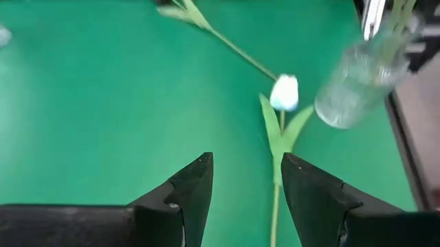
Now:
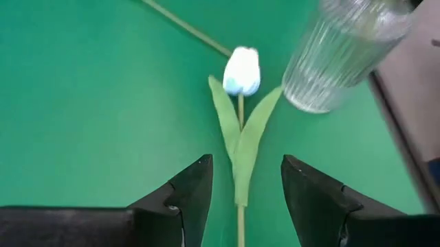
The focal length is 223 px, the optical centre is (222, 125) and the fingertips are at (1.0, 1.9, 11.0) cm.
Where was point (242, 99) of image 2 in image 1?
[283, 113]
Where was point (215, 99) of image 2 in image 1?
[263, 111]
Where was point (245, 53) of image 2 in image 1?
[288, 79]
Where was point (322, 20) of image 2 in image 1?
[343, 67]
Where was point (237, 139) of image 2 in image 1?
[278, 141]
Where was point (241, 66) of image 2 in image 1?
[284, 88]
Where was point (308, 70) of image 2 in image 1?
[333, 97]
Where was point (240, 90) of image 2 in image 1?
[282, 106]
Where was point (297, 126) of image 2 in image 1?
[324, 137]
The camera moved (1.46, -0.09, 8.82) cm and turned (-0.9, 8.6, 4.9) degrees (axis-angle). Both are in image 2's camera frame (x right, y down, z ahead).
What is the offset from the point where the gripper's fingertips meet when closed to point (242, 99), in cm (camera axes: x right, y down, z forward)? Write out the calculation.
Match in image 1: (283, 113)
Lens distortion: small
With the camera's turn undone = (283, 113) rotated by (0.9, -8.6, -4.9) degrees = (247, 106)
Disparity in y = 106 - 99 = 7 px, too small to triangulate
Depth by eye: about 20.4 cm
Right of the camera = (x - centre x) * depth / focal length = (242 - 222) * 20.4 / 223 = 1.8 cm
Down from the camera = (y - centre y) * depth / focal length = (99 - 125) * 20.4 / 223 = -2.4 cm
Offset = (right, down, depth) - fingertips = (1.8, -2.4, 20.4) - (1.0, 1.9, 11.0) = (0.8, -4.3, 9.4) cm
Would the fingertips close on that exact spot? no
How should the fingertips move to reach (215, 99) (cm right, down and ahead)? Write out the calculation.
Match in image 1: (263, 111)
Lens distortion: small
With the camera's turn undone = (263, 111) rotated by (0.9, -8.6, -4.9) degrees = (228, 106)
Disparity in x = 228 - 215 = 13 px
Pixels from centre = 228 - 222 = 6 px
Depth = (focal length * move right - pixels from centre * move ahead) / disparity = (223 * 1.46 - 6 * 8.82) / 13 = (325.58 - 52.92) / 13 = 272.66 / 13 = 21.0 cm
Right of the camera = (x - centre x) * depth / focal length = (215 - 222) * 21.0 / 223 = -0.7 cm
Down from the camera = (y - centre y) * depth / focal length = (99 - 125) * 21.0 / 223 = -2.4 cm
Offset = (right, down, depth) - fingertips = (-0.7, -2.4, 21.0) - (1.0, 1.9, 11.0) = (-1.7, -4.3, 10.0) cm
Would the fingertips close on that exact spot? no
